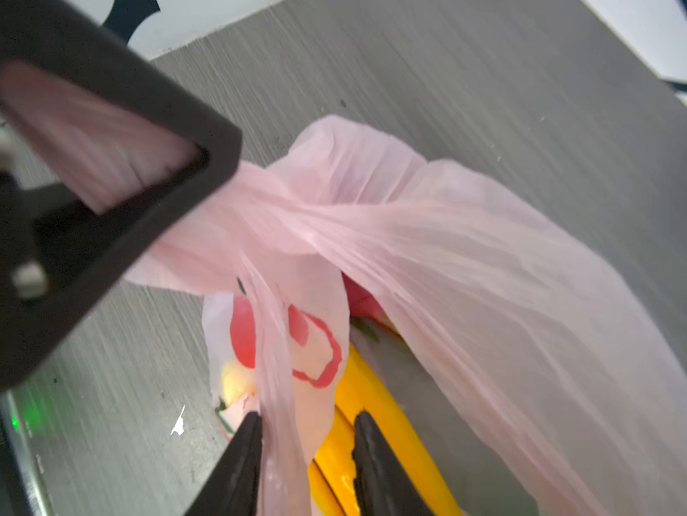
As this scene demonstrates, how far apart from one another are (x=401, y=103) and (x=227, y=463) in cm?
33.7

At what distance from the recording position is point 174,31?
1.135ft

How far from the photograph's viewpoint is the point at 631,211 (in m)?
0.326

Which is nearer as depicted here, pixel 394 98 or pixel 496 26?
pixel 394 98

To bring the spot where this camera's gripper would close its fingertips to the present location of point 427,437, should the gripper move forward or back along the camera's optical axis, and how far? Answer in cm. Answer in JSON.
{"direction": "forward", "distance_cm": 14.6}

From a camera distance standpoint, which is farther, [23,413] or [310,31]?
[310,31]

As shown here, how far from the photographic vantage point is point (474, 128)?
326 mm

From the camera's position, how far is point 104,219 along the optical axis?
6.6cm

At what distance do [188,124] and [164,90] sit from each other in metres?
0.010

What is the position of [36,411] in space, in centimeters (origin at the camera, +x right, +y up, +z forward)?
(-24.2, -11.3, 19.8)

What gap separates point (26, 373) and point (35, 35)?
54 mm

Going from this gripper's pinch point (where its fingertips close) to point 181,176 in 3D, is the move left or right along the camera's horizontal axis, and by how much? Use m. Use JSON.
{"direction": "left", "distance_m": 0.034}

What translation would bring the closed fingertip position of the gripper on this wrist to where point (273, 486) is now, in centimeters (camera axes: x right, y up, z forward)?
(-0.9, -1.5, -0.6)

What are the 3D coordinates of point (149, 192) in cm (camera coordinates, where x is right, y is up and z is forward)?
(-5.3, 1.7, 7.2)

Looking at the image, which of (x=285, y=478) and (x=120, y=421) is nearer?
(x=285, y=478)

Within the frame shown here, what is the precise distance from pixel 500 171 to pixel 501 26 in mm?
182

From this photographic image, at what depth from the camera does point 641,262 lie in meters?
0.312

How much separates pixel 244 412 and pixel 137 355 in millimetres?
141

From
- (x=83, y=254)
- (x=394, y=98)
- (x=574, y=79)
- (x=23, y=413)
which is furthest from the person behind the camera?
(x=574, y=79)

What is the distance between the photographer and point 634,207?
1.074 ft

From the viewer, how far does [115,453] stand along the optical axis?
20.1 cm

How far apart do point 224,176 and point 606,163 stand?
40.2 centimetres

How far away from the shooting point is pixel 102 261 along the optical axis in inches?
2.32

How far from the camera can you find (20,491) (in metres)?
0.182

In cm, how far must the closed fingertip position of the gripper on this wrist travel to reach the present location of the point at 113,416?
21.4

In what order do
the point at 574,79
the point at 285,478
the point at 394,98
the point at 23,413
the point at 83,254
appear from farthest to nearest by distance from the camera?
1. the point at 574,79
2. the point at 394,98
3. the point at 23,413
4. the point at 285,478
5. the point at 83,254

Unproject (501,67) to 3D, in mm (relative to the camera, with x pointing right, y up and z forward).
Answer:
(175, 202, 352)
